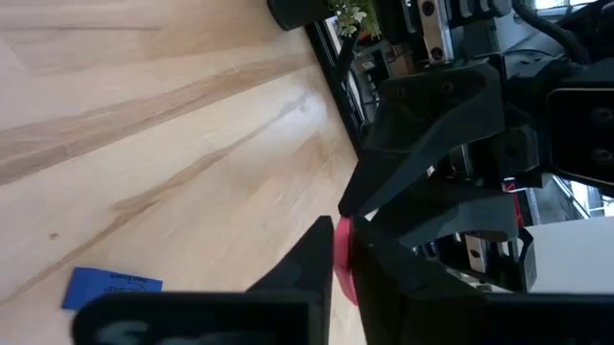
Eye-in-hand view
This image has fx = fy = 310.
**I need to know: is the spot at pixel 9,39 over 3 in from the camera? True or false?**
true

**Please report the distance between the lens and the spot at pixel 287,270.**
2.6 in

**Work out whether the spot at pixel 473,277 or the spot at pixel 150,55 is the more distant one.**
the spot at pixel 150,55

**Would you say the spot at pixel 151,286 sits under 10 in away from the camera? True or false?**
true

